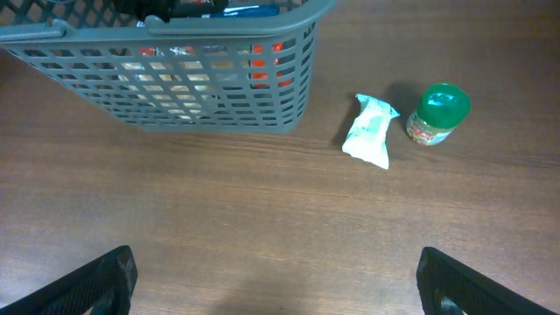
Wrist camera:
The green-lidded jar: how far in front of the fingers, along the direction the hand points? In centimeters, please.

That'd be 32.4 centimeters.

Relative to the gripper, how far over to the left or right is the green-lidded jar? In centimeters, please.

Roughly 23.2 centimeters right for the green-lidded jar.

